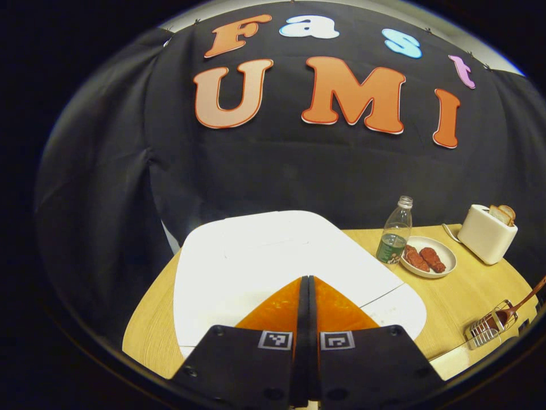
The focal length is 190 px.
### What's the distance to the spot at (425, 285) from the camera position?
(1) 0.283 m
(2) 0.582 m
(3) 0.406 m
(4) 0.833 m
1

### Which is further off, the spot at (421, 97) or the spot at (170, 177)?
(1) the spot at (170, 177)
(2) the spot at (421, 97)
1

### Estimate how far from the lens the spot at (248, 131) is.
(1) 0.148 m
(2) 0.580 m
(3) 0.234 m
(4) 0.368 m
2

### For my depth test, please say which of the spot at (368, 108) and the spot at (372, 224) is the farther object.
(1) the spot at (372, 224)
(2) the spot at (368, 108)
1

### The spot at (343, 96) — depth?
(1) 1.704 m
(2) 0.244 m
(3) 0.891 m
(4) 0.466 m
4

